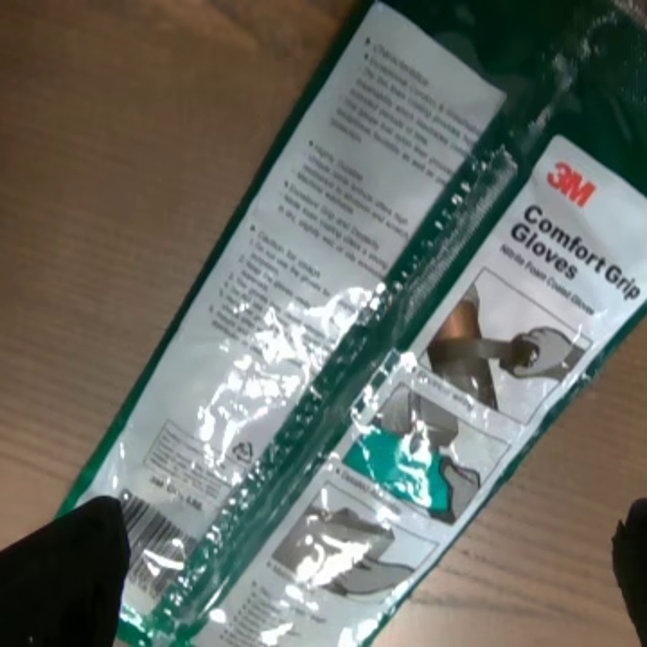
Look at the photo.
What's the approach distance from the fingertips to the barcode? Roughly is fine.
~9 cm
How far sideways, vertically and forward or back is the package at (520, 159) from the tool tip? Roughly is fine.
5 cm to the right, then 4 cm up, then 11 cm forward
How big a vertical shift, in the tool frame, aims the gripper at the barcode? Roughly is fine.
10 cm down
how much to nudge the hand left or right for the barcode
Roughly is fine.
8 cm to the left
